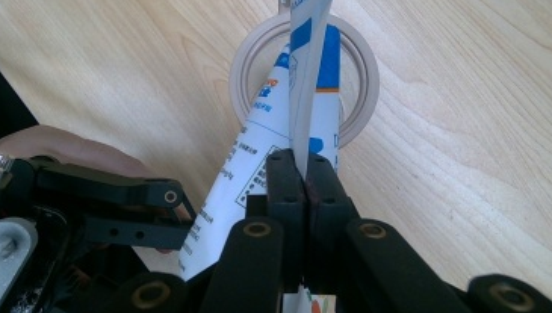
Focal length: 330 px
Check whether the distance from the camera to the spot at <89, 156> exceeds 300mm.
no
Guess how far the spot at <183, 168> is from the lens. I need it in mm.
approximately 265mm
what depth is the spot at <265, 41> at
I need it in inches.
approximately 7.0in
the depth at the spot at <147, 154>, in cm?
approximately 26.7cm
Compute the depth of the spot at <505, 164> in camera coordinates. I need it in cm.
approximately 26.0cm
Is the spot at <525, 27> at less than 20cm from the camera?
no
